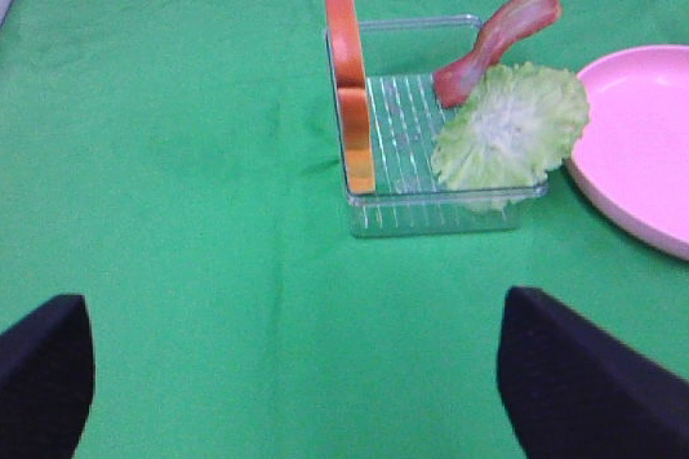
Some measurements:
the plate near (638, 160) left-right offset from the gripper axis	264 mm to the right
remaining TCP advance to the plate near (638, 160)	348 mm
